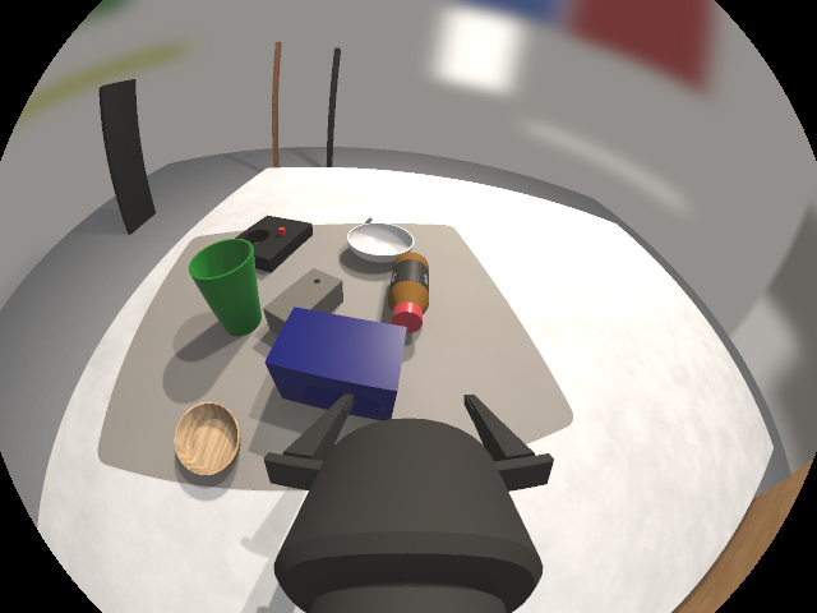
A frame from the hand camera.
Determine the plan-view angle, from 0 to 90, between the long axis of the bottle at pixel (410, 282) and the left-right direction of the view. 87 degrees
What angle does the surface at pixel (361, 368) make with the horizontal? 0 degrees
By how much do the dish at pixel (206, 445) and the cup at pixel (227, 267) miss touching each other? 8.2 centimetres
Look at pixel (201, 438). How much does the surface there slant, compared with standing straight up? 89 degrees
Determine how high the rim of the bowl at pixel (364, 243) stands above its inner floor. 2.3 centimetres
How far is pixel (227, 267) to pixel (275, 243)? 10.7 centimetres
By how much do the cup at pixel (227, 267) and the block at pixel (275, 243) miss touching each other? 5.9 centimetres
